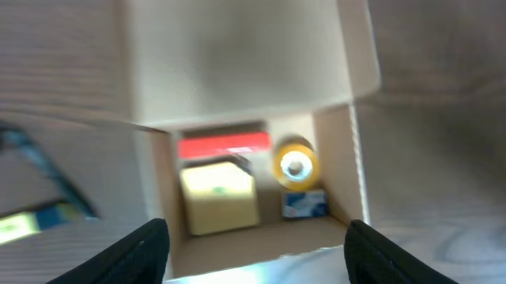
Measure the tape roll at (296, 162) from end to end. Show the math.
Real size ≈ 5.6 cm
Opposite edges: (296, 144), (296, 190)
Size in the image = 190 − 144 = 46 px
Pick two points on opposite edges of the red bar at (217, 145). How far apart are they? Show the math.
Real size ≈ 10.2 cm
Opposite edges: (178, 149), (269, 141)
Size in the image = √((269 − 178)² + (149 − 141)²) = 91 px
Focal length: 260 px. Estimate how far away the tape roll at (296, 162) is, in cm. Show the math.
Depth = focal length × real size ÷ size in the image = 260 × 5.6 ÷ 46 = 31.7 cm
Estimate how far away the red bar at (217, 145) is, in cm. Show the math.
Depth = focal length × real size ÷ size in the image = 260 × 10.2 ÷ 91 = 29.1 cm
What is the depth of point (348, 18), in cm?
23.1
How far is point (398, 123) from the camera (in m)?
0.35
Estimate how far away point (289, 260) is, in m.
0.33
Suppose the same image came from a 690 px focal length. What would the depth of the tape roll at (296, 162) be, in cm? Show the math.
Depth = focal length × real size ÷ size in the image = 690 × 5.6 ÷ 46 = 84.0 cm
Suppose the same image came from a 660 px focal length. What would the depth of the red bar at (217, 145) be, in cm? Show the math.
Depth = focal length × real size ÷ size in the image = 660 × 10.2 ÷ 91 = 74.0 cm
